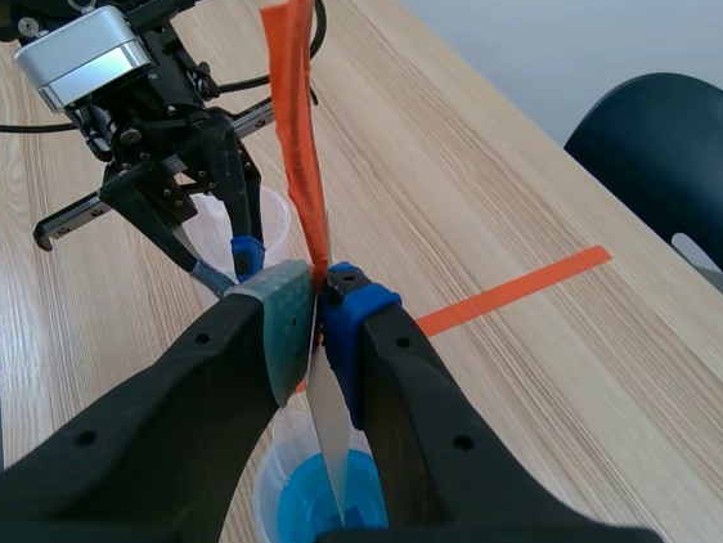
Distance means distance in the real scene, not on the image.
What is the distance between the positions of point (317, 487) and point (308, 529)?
25 mm

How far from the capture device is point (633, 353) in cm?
41.9

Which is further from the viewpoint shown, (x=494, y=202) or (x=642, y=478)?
(x=494, y=202)

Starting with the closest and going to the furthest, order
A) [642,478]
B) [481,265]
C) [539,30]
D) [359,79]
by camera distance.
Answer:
1. [642,478]
2. [481,265]
3. [359,79]
4. [539,30]

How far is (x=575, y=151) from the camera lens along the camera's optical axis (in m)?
0.630

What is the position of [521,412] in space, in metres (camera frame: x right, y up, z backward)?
(0.125, -0.110, -0.389)

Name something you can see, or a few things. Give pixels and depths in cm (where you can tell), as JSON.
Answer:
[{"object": "orange strip", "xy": [296, 94]}, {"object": "metal plate", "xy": [328, 430]}, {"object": "blue solution", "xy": [320, 512], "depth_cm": 31.1}]

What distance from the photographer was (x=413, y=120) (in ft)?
1.988

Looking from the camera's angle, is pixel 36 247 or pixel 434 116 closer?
pixel 36 247

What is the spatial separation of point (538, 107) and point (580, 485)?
0.860m

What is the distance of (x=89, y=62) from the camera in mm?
234

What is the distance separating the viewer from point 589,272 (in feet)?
1.540

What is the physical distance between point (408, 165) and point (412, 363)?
49.5 cm

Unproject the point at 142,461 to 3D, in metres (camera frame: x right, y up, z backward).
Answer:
(-0.029, -0.025, -0.066)

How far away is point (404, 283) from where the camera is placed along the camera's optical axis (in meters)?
0.463

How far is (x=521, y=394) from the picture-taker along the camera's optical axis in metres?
0.398

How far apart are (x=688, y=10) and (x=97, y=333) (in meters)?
0.961

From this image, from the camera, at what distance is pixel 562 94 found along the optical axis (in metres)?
0.985
